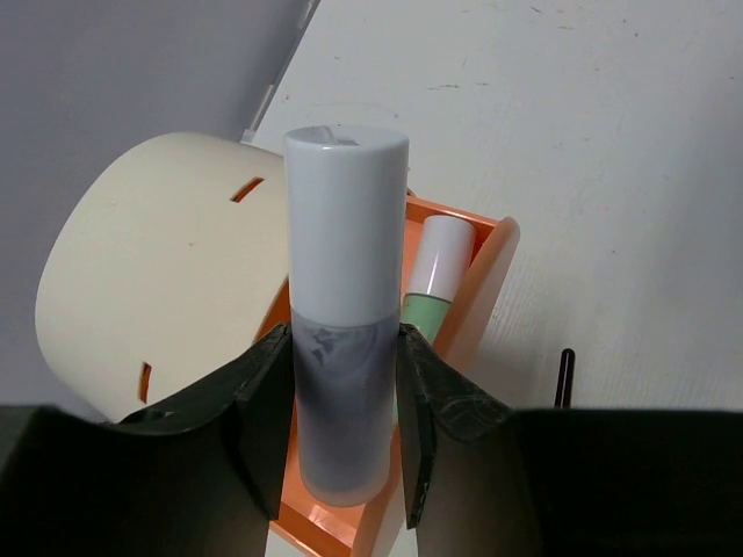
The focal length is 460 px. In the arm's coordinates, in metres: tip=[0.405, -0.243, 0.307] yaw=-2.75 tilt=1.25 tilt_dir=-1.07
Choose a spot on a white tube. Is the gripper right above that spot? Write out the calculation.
White tube: pixel (346, 232)
Where the gripper would land: (346, 334)
Error right in the picture ≈ 0.017 m
Error up in the picture ≈ 0.012 m
Picture right, in the arm's axes = (cos(yaw), sin(yaw)) = (cos(-2.75), sin(-2.75)) = (-0.924, -0.382)
Picture up, in the arm's axes = (-sin(yaw), cos(yaw)) = (0.382, -0.924)
Move = error right × picture right + error up × picture up = 0.017 × (-0.924, -0.382) + 0.012 × (0.382, -0.924) = (-0.011, -0.018) m
New position = tip + move = (0.405, -0.243) + (-0.011, -0.018) = (0.394, -0.261) m
Distance to move = √((-0.011)² + (-0.018)²) = 0.021 m
Lined up (within 0.02 m)? 0.021 ≥ 0.02, so no
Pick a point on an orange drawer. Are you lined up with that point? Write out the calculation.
Orange drawer: pixel (493, 267)
Where the gripper would land: (346, 334)
Error right in the picture ≈ 0.046 m
Error up in the picture ≈ 0.046 m
Picture right, in the arm's axes = (cos(yaw), sin(yaw)) = (cos(-2.75), sin(-2.75)) = (-0.924, -0.382)
Picture up, in the arm's axes = (-sin(yaw), cos(yaw)) = (0.382, -0.924)
Move = error right × picture right + error up × picture up = 0.046 × (-0.924, -0.382) + 0.046 × (0.382, -0.924) = (-0.025, -0.060) m
New position = tip + move = (0.405, -0.243) + (-0.025, -0.060) = (0.380, -0.303) m
Distance to move = √((-0.025)² + (-0.060)²) = 0.065 m
Lined up (within 0.02 m)? 0.065 ≥ 0.02, so no
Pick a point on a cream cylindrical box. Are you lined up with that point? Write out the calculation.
Cream cylindrical box: pixel (164, 280)
Where the gripper would land: (346, 334)
Error right in the picture ≈ -0.115 m
Error up in the picture ≈ 0.044 m
Picture right, in the arm's axes = (cos(yaw), sin(yaw)) = (cos(-2.75), sin(-2.75)) = (-0.924, -0.382)
Picture up, in the arm's axes = (-sin(yaw), cos(yaw)) = (0.382, -0.924)
Move = error right × picture right + error up × picture up = -0.115 × (-0.924, -0.382) + 0.044 × (0.382, -0.924) = (0.123, 0.003) m
New position = tip + move = (0.405, -0.243) + (0.123, 0.003) = (0.528, -0.240) m
Distance to move = √(0.123² + 0.003²) = 0.123 m
Lined up (within 0.02 m)? 0.123 ≥ 0.02, so no
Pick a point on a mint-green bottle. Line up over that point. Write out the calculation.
Mint-green bottle: pixel (432, 284)
Where the gripper would land: (346, 334)
Error right in the picture ≈ 0.015 m
Error up in the picture ≈ 0.044 m
Picture right, in the arm's axes = (cos(yaw), sin(yaw)) = (cos(-2.75), sin(-2.75)) = (-0.924, -0.382)
Picture up, in the arm's axes = (-sin(yaw), cos(yaw)) = (0.382, -0.924)
Move = error right × picture right + error up × picture up = 0.015 × (-0.924, -0.382) + 0.044 × (0.382, -0.924) = (0.003, -0.046) m
New position = tip + move = (0.405, -0.243) + (0.003, -0.046) = (0.408, -0.289) m
Distance to move = √(0.003² + (-0.046)²) = 0.046 m
Lined up before moving (within 0.02 m)? 0.046 ≥ 0.02, so no
